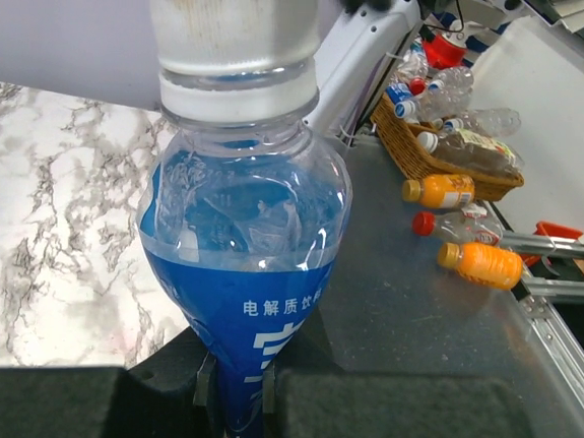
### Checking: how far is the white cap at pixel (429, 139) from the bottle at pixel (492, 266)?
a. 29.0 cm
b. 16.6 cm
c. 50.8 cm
a.

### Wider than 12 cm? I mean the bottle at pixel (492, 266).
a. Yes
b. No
b.

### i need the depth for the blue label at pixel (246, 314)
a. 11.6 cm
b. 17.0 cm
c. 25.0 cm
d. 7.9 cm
d.

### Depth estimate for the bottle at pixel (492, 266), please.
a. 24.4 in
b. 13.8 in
a.

